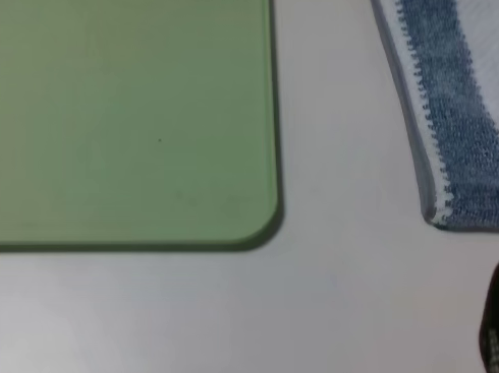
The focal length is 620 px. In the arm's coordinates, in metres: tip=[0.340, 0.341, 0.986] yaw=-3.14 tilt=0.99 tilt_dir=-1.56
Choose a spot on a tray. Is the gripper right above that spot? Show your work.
Tray: at (94, 81)
Where the gripper would land: below the picture
Error right in the picture ≈ -0.089 m
Error up in the picture ≈ 0.277 m
Picture right, in the arm's axes = (cos(yaw), sin(yaw)) = (cos(-3.14), sin(-3.14)) = (-1.000, -0.002)
Picture up, in the arm's axes = (-sin(yaw), cos(yaw)) = (0.002, -1.000)
Move = error right × picture right + error up × picture up = -0.089 × (-1.000, -0.002) + 0.277 × (0.002, -1.000) = (0.090, -0.277) m
New position = tip + move = (0.340, 0.341) + (0.090, -0.277) = (0.430, 0.064) m
Distance to move = √(0.090² + (-0.277)²) = 0.291 m
Lined up (within 0.02 m)? 0.291 ≥ 0.02, so no
